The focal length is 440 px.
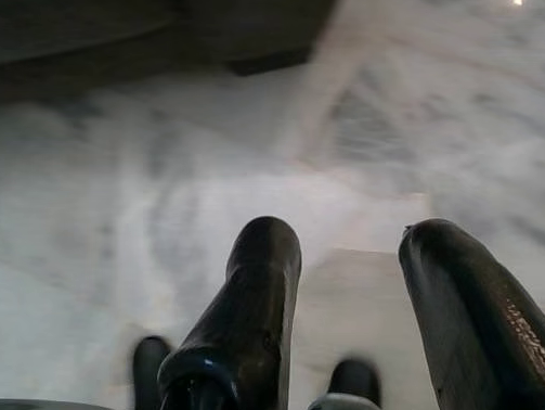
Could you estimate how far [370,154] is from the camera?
0.654 metres

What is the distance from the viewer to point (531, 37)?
735mm

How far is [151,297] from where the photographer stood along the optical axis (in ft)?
2.127

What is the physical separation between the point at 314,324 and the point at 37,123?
25.03 inches

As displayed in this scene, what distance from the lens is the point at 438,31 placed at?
0.742 m

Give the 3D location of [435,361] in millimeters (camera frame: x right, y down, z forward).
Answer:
(32, 31, 85)

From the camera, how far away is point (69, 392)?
25.25 inches

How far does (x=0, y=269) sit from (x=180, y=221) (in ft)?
1.128

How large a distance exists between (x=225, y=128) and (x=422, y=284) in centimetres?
66.6

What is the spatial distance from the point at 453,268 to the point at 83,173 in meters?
0.784

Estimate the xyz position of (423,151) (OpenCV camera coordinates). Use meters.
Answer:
(0.222, -0.079, 0.645)

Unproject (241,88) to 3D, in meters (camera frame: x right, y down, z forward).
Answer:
(-0.055, -0.201, 0.757)

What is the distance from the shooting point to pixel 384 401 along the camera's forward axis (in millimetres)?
586

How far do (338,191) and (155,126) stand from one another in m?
0.343

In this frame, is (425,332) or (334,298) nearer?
(425,332)

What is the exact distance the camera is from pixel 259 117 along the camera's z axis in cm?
72.6

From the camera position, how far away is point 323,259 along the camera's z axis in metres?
0.630

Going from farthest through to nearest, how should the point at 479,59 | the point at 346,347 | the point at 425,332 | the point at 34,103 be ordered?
1. the point at 34,103
2. the point at 479,59
3. the point at 346,347
4. the point at 425,332

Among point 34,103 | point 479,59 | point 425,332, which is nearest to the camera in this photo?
point 425,332

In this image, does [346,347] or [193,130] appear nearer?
[346,347]

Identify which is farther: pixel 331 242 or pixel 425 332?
pixel 331 242

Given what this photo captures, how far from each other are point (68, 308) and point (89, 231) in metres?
0.122

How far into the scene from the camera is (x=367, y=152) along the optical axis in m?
0.656
